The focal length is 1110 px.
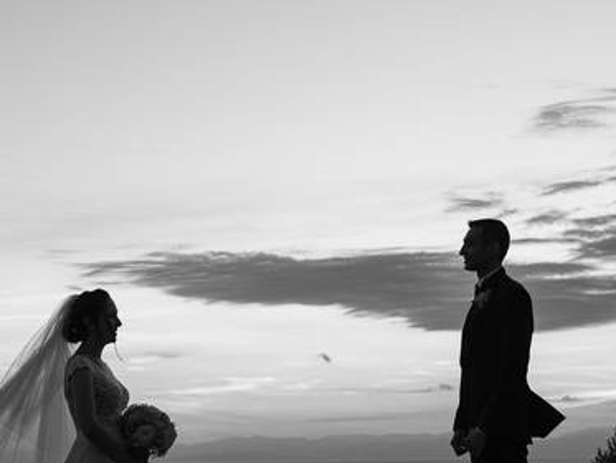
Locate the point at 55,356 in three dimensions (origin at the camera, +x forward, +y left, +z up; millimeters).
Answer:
(8779, 2016, -1000)

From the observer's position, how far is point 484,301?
8.32 m

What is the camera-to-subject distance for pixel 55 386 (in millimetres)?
8747

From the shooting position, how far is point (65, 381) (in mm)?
8440

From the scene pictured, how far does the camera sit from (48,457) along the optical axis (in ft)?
28.4

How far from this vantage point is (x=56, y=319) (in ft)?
28.8

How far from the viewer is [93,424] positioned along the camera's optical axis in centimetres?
822

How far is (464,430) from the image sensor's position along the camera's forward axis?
8400 mm

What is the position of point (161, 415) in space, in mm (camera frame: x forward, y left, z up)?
(8555, 1140, -1431)

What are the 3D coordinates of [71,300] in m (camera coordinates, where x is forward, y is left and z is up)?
(8.72, 1.87, -0.55)

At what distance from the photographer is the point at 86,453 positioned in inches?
328

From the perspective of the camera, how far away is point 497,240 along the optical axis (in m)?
8.38
